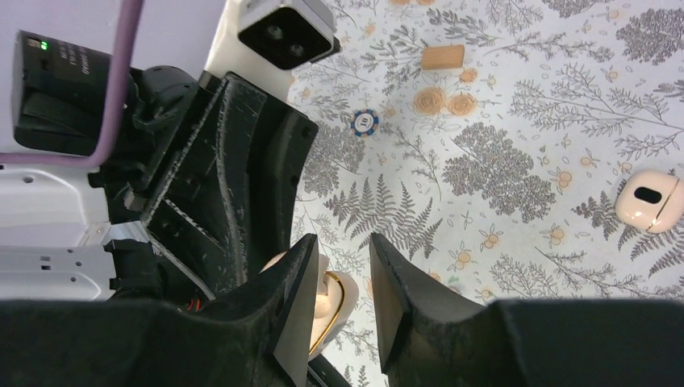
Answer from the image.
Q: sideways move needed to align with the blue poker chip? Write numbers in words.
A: three centimetres to the right
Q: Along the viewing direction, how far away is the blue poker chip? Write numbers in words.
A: forty-eight centimetres
